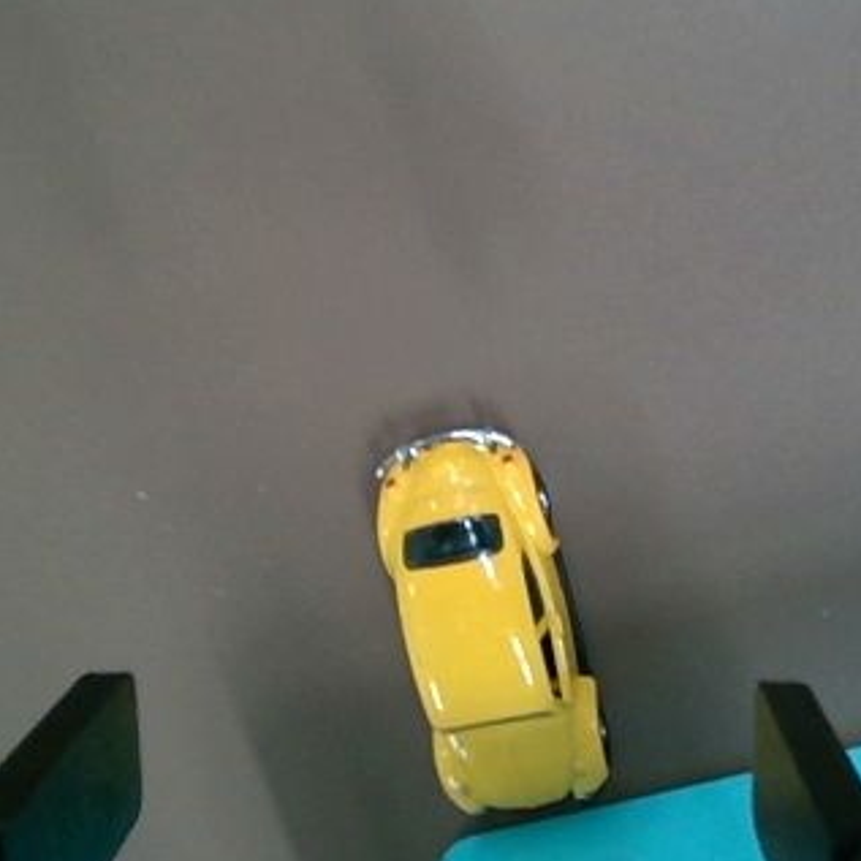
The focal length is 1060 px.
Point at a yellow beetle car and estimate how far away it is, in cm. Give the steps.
Pixel: (468, 536)
Edge pixels: (441, 436), (536, 804)
Span in pixels = √((536 − 441)² + (804 − 436)²) = 380 px
Real span ≈ 10.2 cm
Distance = focal length × real span ÷ span in pixels = 1060 × 10.2 ÷ 380 = 28.5 cm
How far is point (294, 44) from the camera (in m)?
0.280
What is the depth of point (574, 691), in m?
0.285
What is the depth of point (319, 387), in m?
0.295
